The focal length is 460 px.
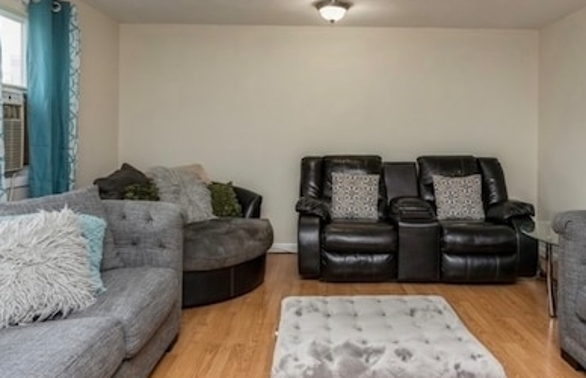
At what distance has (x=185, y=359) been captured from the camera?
265cm

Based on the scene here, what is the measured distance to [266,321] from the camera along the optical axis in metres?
3.16

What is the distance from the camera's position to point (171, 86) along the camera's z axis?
4825mm

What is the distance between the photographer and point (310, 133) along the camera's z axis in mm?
4824

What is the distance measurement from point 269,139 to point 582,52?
3.03 m

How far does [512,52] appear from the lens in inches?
180

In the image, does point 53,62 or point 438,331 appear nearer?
point 438,331

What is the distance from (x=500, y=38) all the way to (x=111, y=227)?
162 inches

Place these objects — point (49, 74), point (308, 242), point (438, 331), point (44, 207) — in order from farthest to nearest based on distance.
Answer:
point (308, 242) > point (49, 74) > point (44, 207) > point (438, 331)

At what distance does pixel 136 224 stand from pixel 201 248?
710 mm

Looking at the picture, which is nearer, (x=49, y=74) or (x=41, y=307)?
(x=41, y=307)

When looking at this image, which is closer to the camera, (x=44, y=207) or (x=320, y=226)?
(x=44, y=207)

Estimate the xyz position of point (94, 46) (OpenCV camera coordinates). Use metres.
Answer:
(-1.80, -1.31, 4.23)

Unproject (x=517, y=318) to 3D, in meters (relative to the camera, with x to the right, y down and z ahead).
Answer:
(1.53, 0.87, 3.12)

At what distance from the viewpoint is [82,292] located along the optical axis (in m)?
2.13

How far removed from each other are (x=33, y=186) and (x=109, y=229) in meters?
0.89

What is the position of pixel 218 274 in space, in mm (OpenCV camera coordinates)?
(-525, 601, 3439)

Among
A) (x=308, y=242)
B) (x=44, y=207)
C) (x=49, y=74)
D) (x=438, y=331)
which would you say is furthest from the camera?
(x=308, y=242)

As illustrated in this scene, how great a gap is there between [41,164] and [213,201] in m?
1.37

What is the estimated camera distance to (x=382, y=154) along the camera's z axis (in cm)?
481

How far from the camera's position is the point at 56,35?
11.2 ft

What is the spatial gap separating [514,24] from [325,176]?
244 cm

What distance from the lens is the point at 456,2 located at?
364 cm
